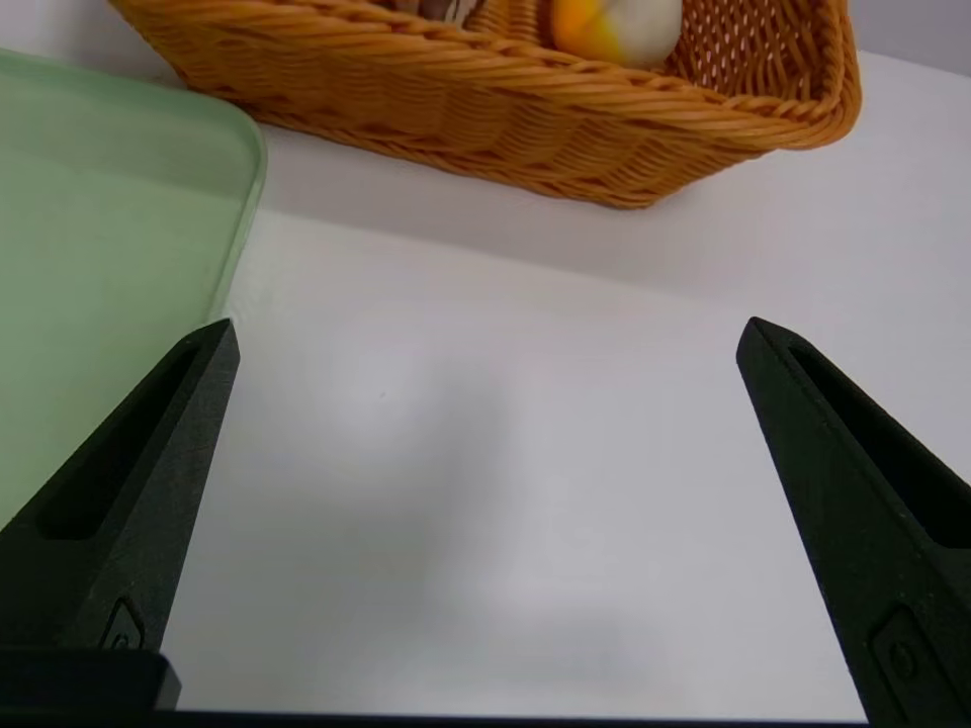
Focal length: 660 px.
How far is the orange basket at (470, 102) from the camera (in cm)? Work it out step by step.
Actual size ~ 24.2 cm
Opposite edges: (237, 104), (860, 104)
Apparent size = 860 - 237 = 623 px
Distance = focal length * actual size / apparent size = 660 * 24.2 / 623 = 25.6 cm
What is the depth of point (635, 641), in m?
0.224
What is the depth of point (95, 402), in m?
0.228
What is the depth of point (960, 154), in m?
0.368
